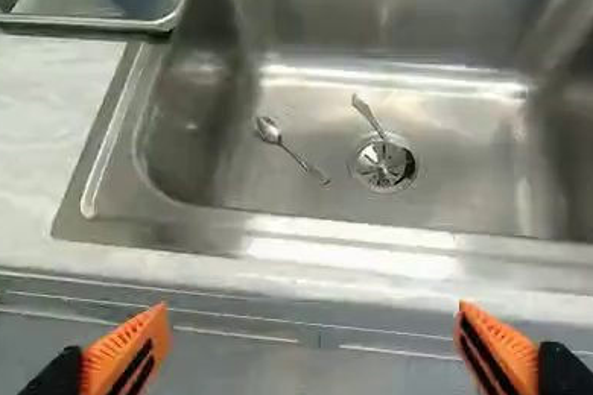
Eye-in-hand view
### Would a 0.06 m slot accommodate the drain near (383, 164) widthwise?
No

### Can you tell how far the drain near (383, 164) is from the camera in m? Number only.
0.575

